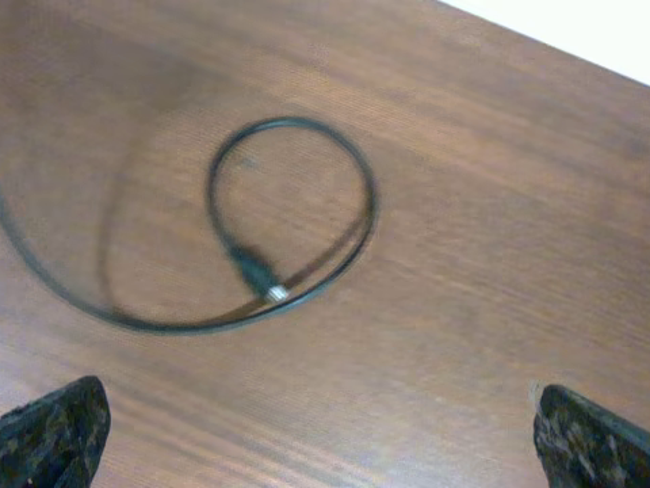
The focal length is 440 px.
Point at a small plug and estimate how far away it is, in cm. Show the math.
Location: (257, 275)
Opposite edges: (235, 248), (280, 301)
Size in pixels = √((280 - 235)² + (301 - 248)²) = 70 px
Real size ≈ 5.1 cm
Depth = focal length × real size / size in pixels = 440 × 5.1 / 70 = 32.1 cm
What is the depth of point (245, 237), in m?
0.33
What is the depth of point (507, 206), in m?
0.36
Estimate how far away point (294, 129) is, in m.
0.35
